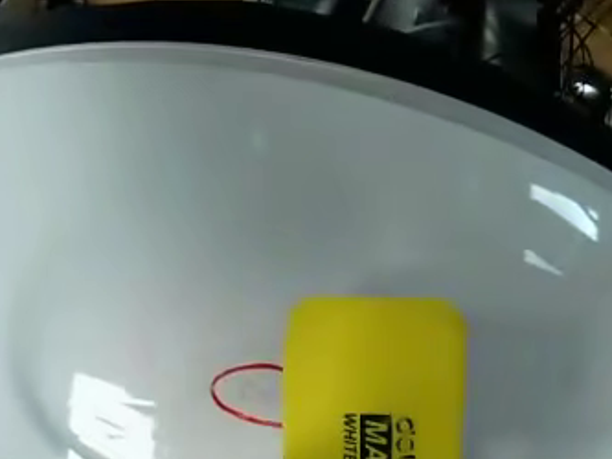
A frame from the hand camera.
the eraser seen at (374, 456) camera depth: 8 cm
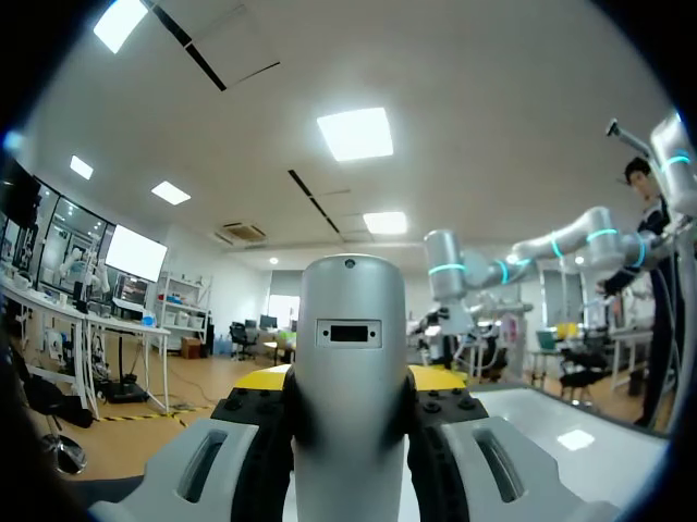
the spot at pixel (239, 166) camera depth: 232 cm
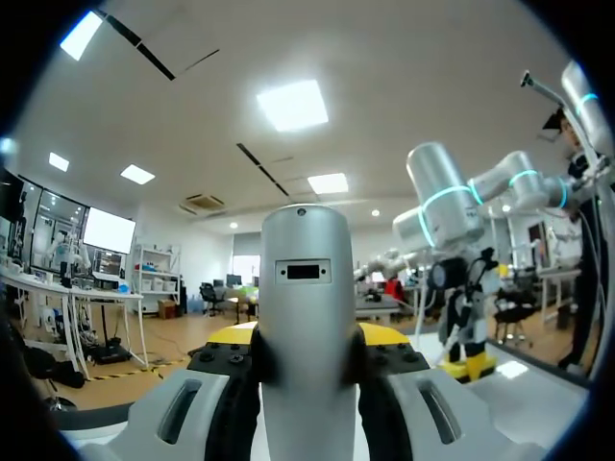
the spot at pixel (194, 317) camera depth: 386 cm
